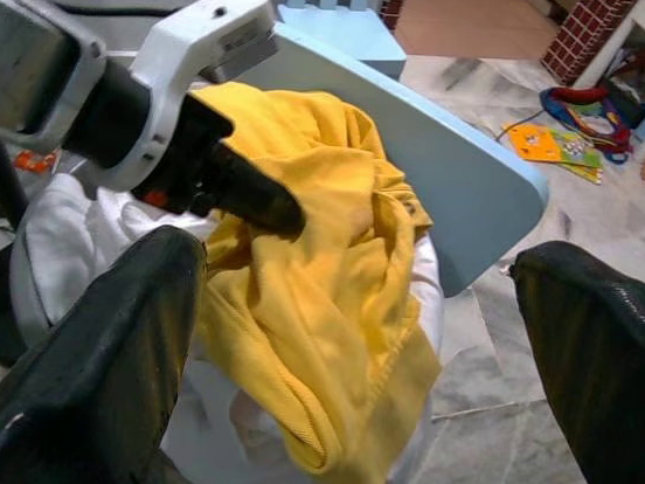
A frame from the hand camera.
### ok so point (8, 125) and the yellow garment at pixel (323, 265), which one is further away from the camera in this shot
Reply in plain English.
Of point (8, 125) and the yellow garment at pixel (323, 265), the more distant from the viewpoint is the yellow garment at pixel (323, 265).

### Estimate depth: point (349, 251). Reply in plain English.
Along the camera's viewing axis, point (349, 251) is 32.0 cm out.

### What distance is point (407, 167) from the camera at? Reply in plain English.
In this image, the depth of point (407, 167) is roughly 46.6 cm.

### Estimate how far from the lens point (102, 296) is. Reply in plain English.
The picture puts point (102, 296) at a depth of 6.9 cm.

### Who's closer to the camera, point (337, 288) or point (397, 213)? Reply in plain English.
Point (337, 288) and point (397, 213) differ in depth, and the closer of them is point (337, 288).

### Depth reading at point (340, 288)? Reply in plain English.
Point (340, 288) appears at a camera distance of 30.1 cm.

